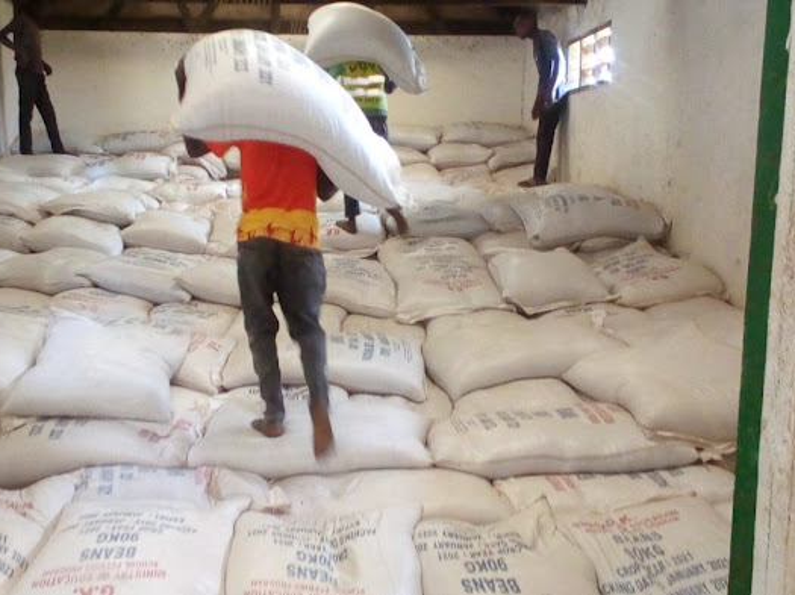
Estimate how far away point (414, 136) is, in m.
6.59
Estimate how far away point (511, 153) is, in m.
6.24
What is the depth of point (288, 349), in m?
2.67
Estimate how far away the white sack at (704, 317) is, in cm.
295.7
